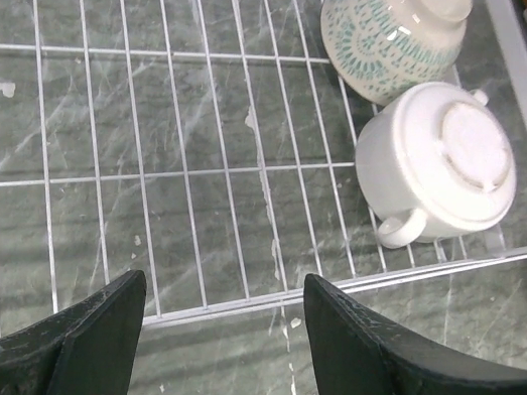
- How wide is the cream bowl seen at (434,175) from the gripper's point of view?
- That'd be about 10.3 centimeters.
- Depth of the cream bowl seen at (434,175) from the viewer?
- The camera is 23.9 centimeters from the cream bowl seen at (434,175).
